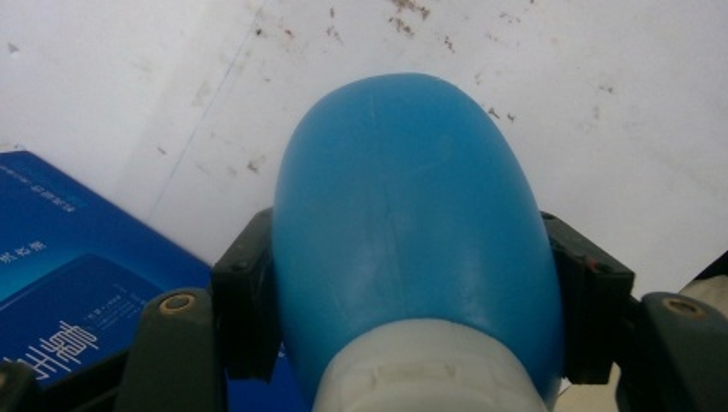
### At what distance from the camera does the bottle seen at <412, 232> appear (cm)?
It's about 7.6 cm away.

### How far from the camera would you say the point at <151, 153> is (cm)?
Depth: 22.7 cm.

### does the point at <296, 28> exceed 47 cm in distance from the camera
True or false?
false

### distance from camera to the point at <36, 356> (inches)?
About 5.7 in from the camera.

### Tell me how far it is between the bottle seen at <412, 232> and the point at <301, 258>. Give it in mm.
About 25 mm.

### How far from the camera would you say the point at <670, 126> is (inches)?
It's 8.2 in away.

